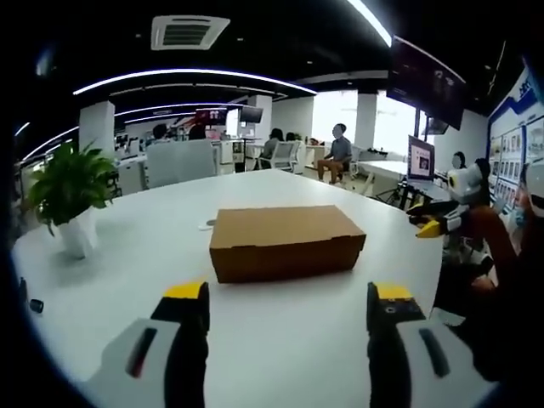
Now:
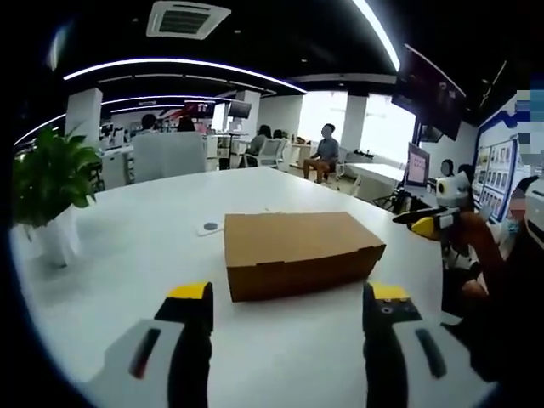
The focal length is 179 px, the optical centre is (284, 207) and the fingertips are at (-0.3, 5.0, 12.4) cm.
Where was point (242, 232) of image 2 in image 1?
[233, 223]
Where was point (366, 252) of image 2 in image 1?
[343, 241]
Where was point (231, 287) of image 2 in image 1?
[217, 268]
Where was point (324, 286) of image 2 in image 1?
[306, 273]
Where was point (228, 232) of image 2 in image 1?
[219, 223]
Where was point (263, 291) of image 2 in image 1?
[248, 275]
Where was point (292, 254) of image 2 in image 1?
[272, 240]
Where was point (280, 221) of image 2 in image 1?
[267, 214]
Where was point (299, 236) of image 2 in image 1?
[282, 226]
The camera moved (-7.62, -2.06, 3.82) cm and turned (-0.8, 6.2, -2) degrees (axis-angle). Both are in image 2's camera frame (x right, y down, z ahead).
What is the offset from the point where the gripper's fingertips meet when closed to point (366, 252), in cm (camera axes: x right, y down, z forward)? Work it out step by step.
Match in image 1: (343, 241)
Lens distortion: too large to triangulate
Depth: about 31.2 cm
Right of the camera: about 15.8 cm
Down from the camera: about 8.8 cm
Offset = (right, down, depth) - fingertips = (15.8, 8.8, 31.2) - (-0.3, 5.0, 12.4) = (16.1, 3.8, 18.8) cm
If I closed now, would that point be between the fingertips? no
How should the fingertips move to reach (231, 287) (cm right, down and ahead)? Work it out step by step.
Match in image 1: (217, 268)
Lens distortion: small
Without the rotation = (217, 268) rotated by (0.8, -6.2, 2) degrees = (192, 265)
Shift in x = 192 - 231 = -39 px
Pixels from centre = 192 - 284 = -92 px
Depth = (focal length * move right - pixels from centre * move ahead) / shift = (179 * (-7.62) - (-92) * 3.82) / (-39) = (-1363.98 - (-351.44)) / (-39) = -1012.54 / (-39) = 26.0 cm
Right of the camera: about -8.6 cm
Down from the camera: about 13.1 cm
Offset = (right, down, depth) - fingertips = (-8.6, 13.1, 26.0) - (-0.3, 5.0, 12.4) = (-8.3, 8.1, 13.6) cm
If I closed now, would that point be between the fingertips? no
